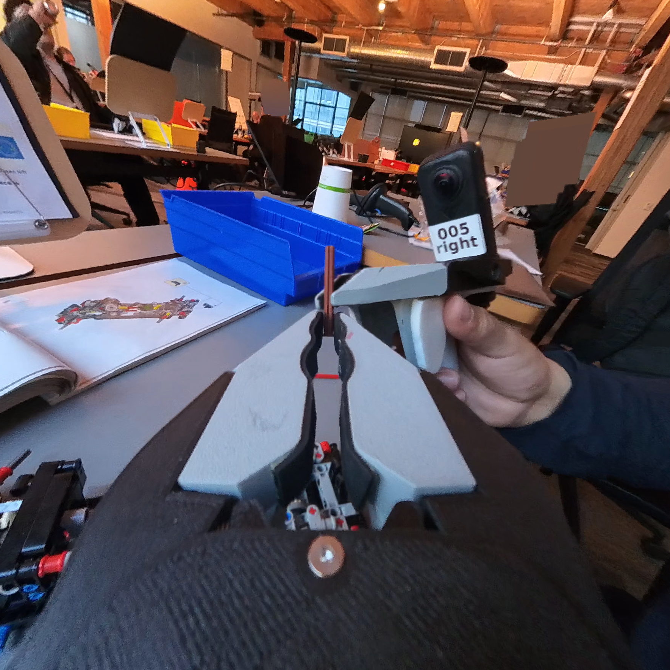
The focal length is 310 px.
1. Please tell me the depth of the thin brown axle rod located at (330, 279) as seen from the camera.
5.6 inches
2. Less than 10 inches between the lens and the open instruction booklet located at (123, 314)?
No
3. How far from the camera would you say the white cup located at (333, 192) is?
25.2 inches
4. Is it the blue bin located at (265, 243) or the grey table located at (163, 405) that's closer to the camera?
The grey table
